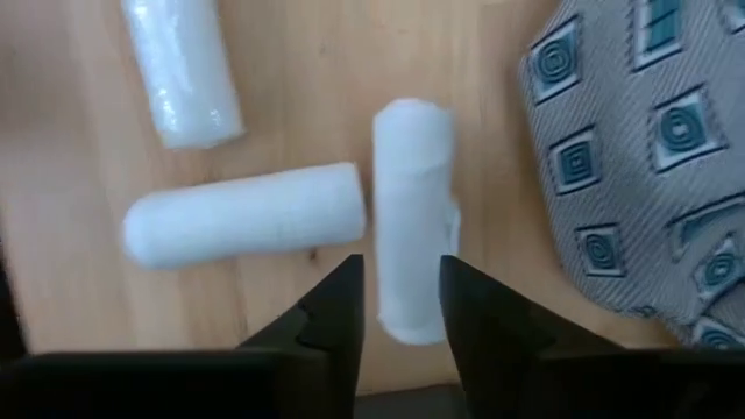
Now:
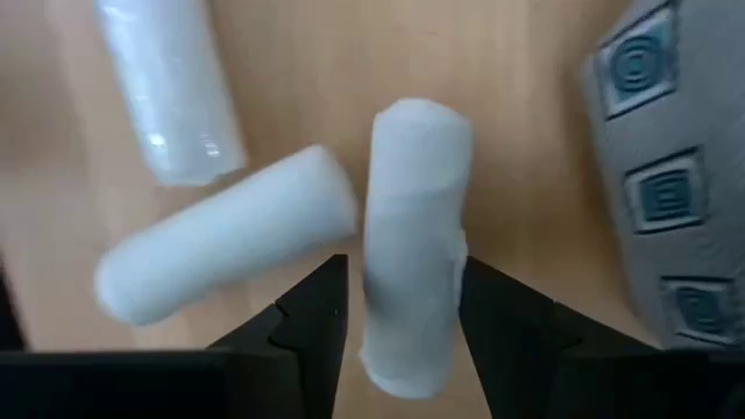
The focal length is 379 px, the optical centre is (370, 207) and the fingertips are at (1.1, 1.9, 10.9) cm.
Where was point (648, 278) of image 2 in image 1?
[567, 232]
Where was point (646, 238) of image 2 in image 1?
[564, 198]
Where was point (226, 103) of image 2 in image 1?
[229, 83]
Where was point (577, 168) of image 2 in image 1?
[515, 145]
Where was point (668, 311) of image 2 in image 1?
[581, 257]
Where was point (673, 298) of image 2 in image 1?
[583, 245]
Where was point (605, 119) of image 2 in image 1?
[534, 105]
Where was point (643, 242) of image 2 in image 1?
[562, 202]
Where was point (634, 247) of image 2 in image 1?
[557, 207]
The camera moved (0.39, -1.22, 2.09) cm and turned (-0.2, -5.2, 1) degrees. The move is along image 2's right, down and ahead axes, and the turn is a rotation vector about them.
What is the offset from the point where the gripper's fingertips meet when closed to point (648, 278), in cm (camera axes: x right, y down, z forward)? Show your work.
Same point in image 1: (567, 232)
Lens distortion: small
With the camera's turn undone = (567, 232) rotated by (0.2, 5.2, -1) degrees = (613, 228)
Shift in y = 228 - 278 = -50 px
Pixels from centre = 228 - 207 = 21 px
Depth = (focal length * move down - pixels from centre * move ahead) / shift = (379 * (-1.22) - 21 * 2.09) / (-50) = (-462.38 - 43.89) / (-50) = -506.27 / (-50) = 10.1 cm
Right of the camera = (x - centre x) * depth / focal length = (648 - 370) * 10.1 / 379 = 7.4 cm
Down from the camera = (y - centre y) * depth / focal length = (278 - 207) * 10.1 / 379 = 1.9 cm
From the fingertips = (right, down, depth) - fingertips = (7.4, 1.9, 10.1) - (1.1, 1.9, 10.9) = (6.3, 0.0, -0.8) cm
Between the fingers? no
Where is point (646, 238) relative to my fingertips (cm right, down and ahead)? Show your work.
Same point in image 1: (564, 198)
Lens distortion: small
With the camera's turn undone = (564, 198) rotated by (0.2, 5.2, -1) degrees = (609, 192)
Shift in y = 192 - 238 = -46 px
Pixels from centre = 192 - 207 = -15 px
Depth = (focal length * move down - pixels from centre * move ahead) / shift = (379 * (-1.22) - (-15) * 2.09) / (-46) = (-462.38 - (-31.35)) / (-46) = -431.03 / (-46) = 9.4 cm
Right of the camera = (x - centre x) * depth / focal length = (646 - 370) * 9.4 / 379 = 6.8 cm
Down from the camera = (y - centre y) * depth / focal length = (238 - 207) * 9.4 / 379 = 0.8 cm
From the fingertips = (right, down, depth) - fingertips = (6.8, 0.8, 9.4) - (1.1, 1.9, 10.9) = (5.7, -1.1, -1.5) cm
Between the fingers? no
